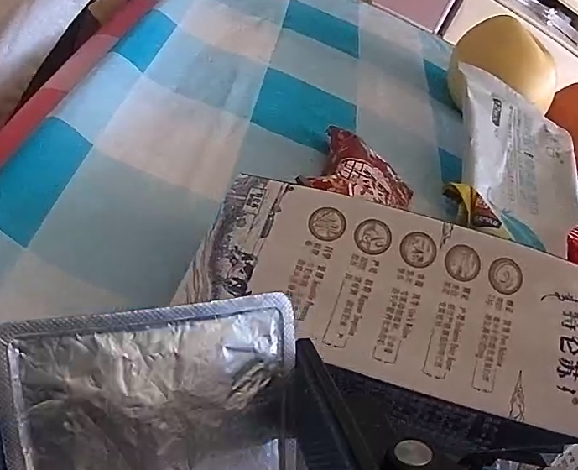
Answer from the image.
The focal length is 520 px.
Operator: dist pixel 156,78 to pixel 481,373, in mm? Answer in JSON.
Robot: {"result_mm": 194}
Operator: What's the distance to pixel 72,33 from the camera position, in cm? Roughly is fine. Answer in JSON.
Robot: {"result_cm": 25}
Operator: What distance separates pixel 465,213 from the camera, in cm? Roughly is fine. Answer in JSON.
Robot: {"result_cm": 22}
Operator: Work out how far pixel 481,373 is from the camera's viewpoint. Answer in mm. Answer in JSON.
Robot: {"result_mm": 130}
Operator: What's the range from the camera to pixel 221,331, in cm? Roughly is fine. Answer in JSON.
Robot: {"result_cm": 11}
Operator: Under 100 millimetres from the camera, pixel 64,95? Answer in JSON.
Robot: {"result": false}
